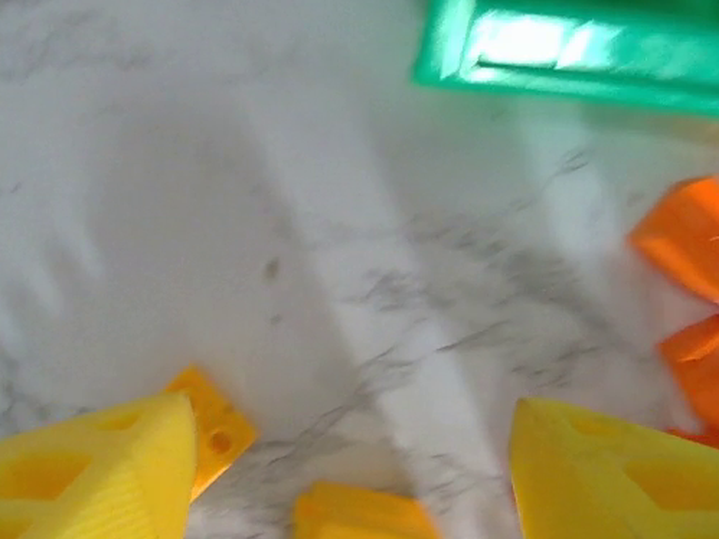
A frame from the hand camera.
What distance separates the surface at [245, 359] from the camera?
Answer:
around 19 centimetres
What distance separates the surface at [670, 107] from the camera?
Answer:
around 18 centimetres
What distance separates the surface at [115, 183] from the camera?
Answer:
around 18 centimetres
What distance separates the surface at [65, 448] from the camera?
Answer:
around 7 centimetres
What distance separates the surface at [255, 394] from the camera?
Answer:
around 19 centimetres
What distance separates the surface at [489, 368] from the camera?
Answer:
around 20 centimetres
